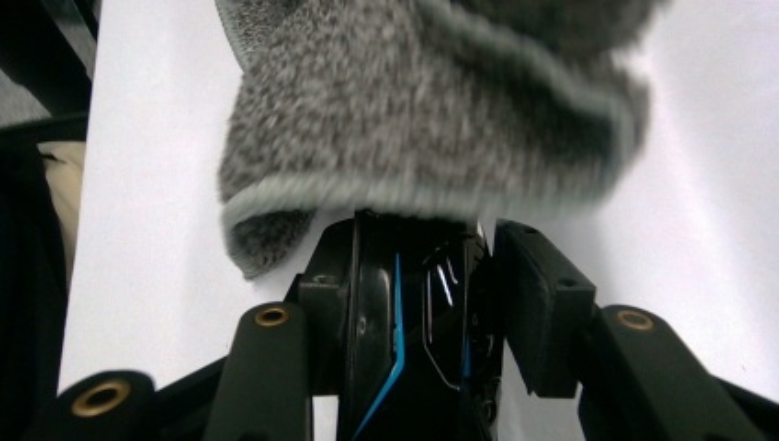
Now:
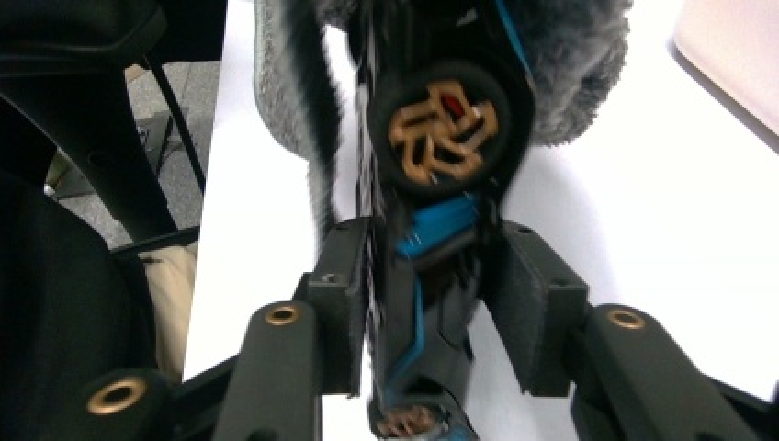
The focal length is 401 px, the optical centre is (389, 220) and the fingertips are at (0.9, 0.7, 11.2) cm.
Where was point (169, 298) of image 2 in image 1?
[73, 210]
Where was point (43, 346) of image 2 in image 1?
out of view
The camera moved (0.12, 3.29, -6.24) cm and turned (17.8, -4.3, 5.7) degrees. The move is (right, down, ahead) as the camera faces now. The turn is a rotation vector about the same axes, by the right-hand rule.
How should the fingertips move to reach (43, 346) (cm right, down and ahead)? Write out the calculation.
Match in image 1: out of view, so can't triangulate
Estimated depth: about 22.9 cm
Right of the camera: about -20.0 cm
Down from the camera: about 7.3 cm
From the fingertips = (right, down, depth) - fingertips = (-20.0, 7.3, 22.9) - (0.9, 0.7, 11.2) = (-20.9, 6.6, 11.7) cm
Between the fingers? no
